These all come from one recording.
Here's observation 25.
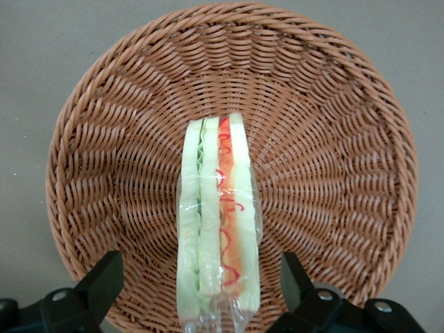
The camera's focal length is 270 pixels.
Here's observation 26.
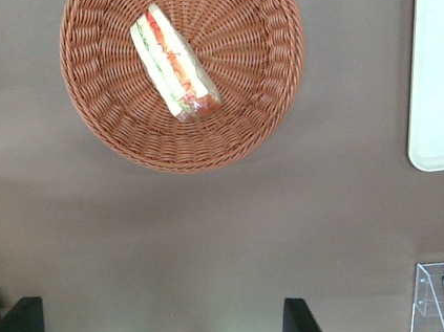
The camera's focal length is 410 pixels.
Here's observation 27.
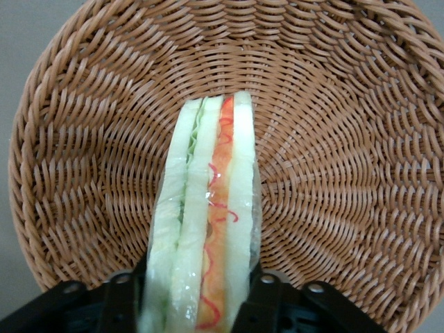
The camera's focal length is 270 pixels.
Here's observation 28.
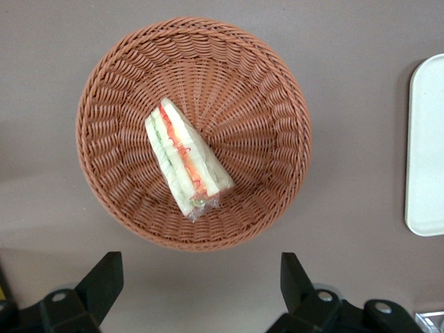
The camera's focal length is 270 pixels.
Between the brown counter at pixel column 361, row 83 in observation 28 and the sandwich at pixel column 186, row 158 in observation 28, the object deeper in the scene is the brown counter.
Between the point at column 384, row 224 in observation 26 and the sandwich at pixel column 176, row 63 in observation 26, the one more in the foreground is the sandwich at pixel column 176, row 63 in observation 26.
